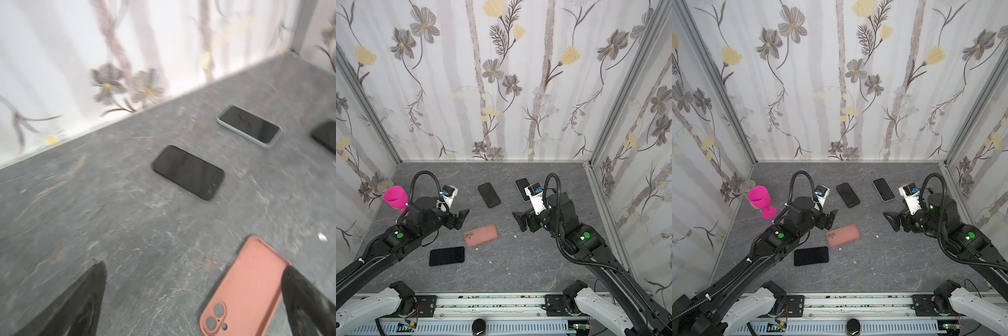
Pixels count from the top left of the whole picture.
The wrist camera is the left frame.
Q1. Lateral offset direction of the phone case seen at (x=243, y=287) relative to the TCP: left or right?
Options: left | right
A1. right

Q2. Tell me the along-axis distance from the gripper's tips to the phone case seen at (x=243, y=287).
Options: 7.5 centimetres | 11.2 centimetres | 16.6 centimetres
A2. 11.2 centimetres

